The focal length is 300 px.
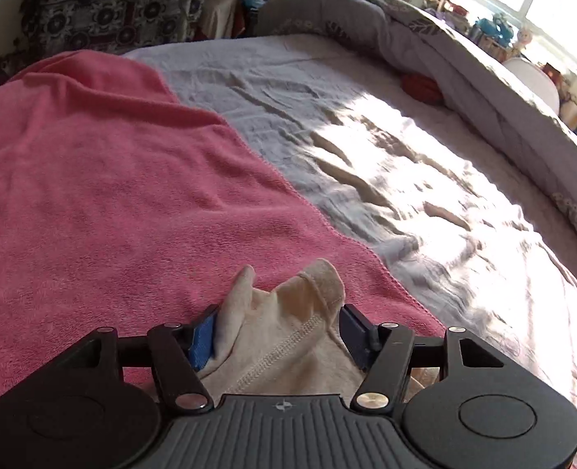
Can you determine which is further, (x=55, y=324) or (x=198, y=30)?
(x=198, y=30)

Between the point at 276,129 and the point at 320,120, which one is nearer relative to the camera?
the point at 276,129

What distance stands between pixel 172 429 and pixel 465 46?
0.77 m

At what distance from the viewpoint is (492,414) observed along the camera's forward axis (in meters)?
0.04

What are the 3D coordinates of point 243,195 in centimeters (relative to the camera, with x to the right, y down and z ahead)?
(-3.4, -2.9, 23.1)

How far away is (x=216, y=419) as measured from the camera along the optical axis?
1.99 inches

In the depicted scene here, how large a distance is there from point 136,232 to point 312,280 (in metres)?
0.11

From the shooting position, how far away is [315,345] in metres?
0.14

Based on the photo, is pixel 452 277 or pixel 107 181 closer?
pixel 107 181

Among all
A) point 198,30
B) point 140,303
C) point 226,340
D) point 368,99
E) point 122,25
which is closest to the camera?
point 226,340

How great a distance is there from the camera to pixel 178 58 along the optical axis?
371mm

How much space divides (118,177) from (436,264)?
0.27m

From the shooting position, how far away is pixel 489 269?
0.28 meters

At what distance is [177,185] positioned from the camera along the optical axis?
216mm

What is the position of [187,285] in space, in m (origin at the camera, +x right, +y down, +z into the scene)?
(-0.058, 0.029, 0.169)

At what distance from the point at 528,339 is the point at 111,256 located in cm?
37.8

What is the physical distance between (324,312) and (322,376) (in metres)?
0.03

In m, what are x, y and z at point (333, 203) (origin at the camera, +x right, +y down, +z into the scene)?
(0.038, -0.026, 0.260)

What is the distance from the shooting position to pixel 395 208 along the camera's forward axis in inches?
11.15

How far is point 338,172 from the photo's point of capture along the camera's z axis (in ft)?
0.95

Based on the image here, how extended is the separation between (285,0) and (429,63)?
399 millimetres

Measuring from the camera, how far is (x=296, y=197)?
25.2 cm

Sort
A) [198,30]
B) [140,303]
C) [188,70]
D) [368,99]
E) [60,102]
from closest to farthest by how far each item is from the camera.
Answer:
[140,303]
[60,102]
[188,70]
[368,99]
[198,30]
